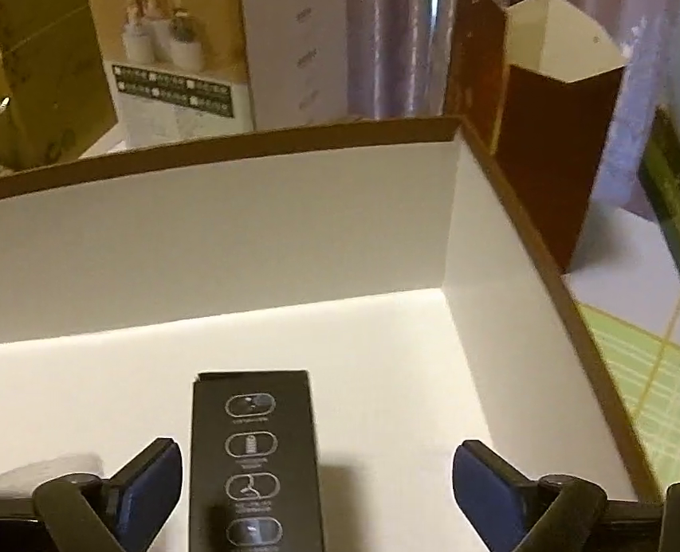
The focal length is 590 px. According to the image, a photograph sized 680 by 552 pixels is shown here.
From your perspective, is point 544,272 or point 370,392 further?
point 370,392

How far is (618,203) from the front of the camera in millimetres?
410

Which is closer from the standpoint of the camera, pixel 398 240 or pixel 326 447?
pixel 326 447

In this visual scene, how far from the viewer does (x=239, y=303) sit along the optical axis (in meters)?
0.326

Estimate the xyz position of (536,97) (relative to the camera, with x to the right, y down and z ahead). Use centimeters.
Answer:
(9.1, -8.3, 25.8)

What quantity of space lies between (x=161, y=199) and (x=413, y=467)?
17.2 centimetres

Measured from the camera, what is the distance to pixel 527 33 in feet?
1.062

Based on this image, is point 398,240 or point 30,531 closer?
point 30,531

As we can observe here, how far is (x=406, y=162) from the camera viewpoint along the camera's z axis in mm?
277

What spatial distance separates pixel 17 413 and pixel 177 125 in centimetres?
21.8

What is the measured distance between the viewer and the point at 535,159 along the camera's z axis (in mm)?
282

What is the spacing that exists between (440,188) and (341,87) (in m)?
0.196

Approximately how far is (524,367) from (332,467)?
0.102 metres

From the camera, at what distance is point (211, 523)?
172mm

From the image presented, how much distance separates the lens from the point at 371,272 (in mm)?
325

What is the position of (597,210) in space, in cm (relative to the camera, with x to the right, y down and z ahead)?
(18.4, -4.8, 39.8)

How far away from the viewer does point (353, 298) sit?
337 mm

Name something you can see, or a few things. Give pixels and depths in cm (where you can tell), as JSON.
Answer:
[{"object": "cup", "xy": [40, 473]}, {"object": "black carton", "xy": [256, 488], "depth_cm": 18.1}, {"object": "box", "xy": [159, 233], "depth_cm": 28.4}, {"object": "counter", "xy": [662, 361], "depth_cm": 30.4}]
